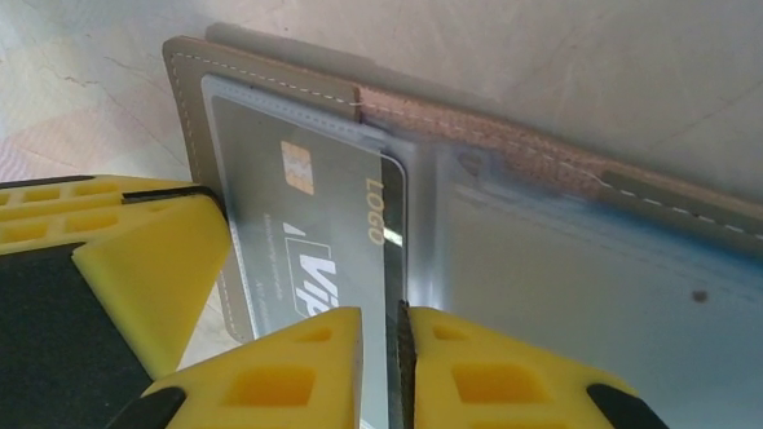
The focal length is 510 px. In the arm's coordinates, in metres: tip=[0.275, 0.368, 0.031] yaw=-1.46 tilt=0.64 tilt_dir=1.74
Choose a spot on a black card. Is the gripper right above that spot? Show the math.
Black card: at (309, 219)
Spot straight below the gripper: (411, 300)
Gap right in the picture ≈ -0.027 m
Gap up in the picture ≈ 0.007 m
Picture right, in the arm's axes = (cos(yaw), sin(yaw)) = (cos(-1.46), sin(-1.46)) = (0.111, -0.994)
Picture up, in the arm's axes = (-sin(yaw), cos(yaw)) = (0.994, 0.111)
Move = gap right × picture right + gap up × picture up = -0.027 × (0.111, -0.994) + 0.007 × (0.994, 0.111) = (0.004, 0.028) m
Target = tip + move = (0.275, 0.368) + (0.004, 0.028) = (0.279, 0.396) m
Length of the move = √(0.004² + 0.028²) = 0.028 m
Lined up (within 0.02 m)? 0.028 ≥ 0.02, so no
